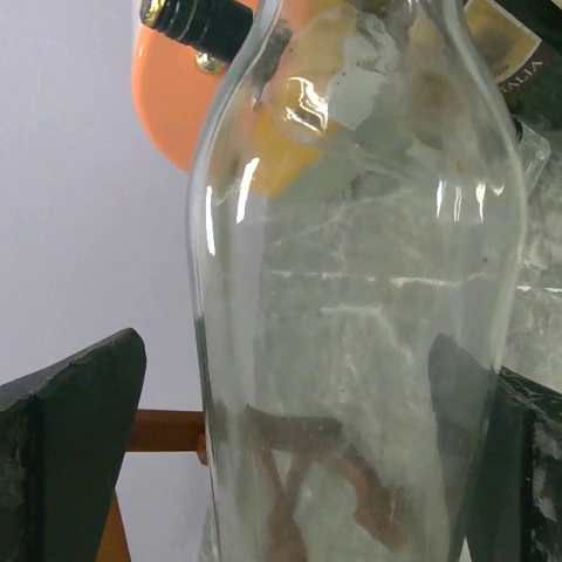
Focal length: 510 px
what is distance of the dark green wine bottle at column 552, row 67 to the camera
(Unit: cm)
Approximately 29.7 cm.
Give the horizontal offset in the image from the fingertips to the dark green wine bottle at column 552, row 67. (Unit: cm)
Should be 14.9 cm to the right.
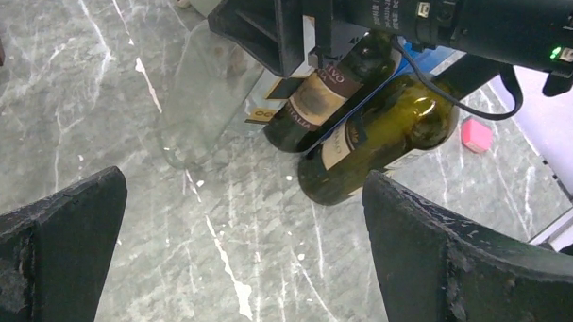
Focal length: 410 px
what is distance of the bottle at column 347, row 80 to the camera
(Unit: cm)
Approximately 38.2 cm.
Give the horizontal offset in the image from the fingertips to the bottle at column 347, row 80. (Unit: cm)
Should be 8.7 cm to the right.
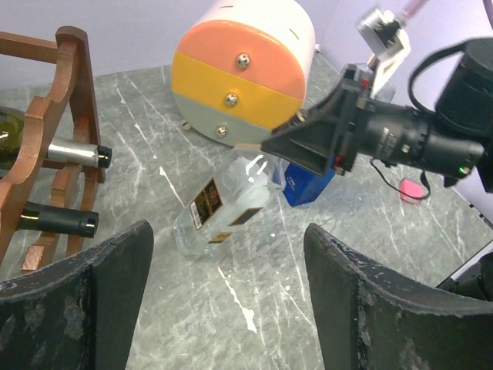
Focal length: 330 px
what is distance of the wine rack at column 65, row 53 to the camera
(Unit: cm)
Approximately 34.3 cm.
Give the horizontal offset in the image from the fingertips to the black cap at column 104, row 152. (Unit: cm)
Should be 16.7 cm to the left.
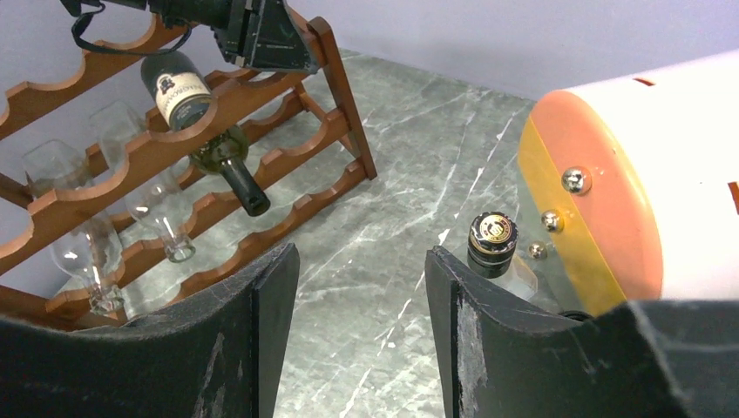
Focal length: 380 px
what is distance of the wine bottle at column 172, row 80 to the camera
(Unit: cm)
Approximately 47.3 cm.
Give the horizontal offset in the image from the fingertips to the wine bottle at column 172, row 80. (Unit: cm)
Should be 25.2 cm to the left.
